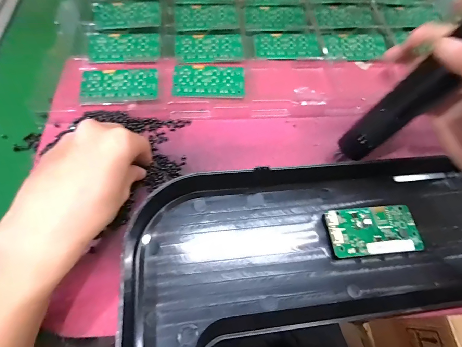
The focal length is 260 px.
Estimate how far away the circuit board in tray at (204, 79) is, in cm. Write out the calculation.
Opposite edges: (172, 80), (245, 82)
True size ~ 9.5 cm
Apparent size = sqrt((245 - 172)**2 + (82 - 80)**2) = 73 px
Distance = focal length * true size / apparent size = 260 * 9.5 / 73 = 33.8 cm
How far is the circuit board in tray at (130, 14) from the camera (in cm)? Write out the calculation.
Opposite edges: (93, 17), (160, 13)
True size ~ 10.2 cm
Apparent size = sqrt((160 - 93)**2 + (17 - 13)**2) = 67 px
Distance = focal length * true size / apparent size = 260 * 10.2 / 67 = 39.6 cm
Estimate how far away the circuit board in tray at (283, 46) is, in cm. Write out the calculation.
Opposite edges: (254, 46), (319, 46)
True size ~ 9.8 cm
Apparent size = 319 - 254 = 65 px
Distance = focal length * true size / apparent size = 260 * 9.8 / 65 = 39.2 cm
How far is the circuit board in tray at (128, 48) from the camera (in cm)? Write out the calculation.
Opposite edges: (86, 48), (160, 48)
True size ~ 10.1 cm
Apparent size = 160 - 86 = 74 px
Distance = focal length * true size / apparent size = 260 * 10.1 / 74 = 35.5 cm
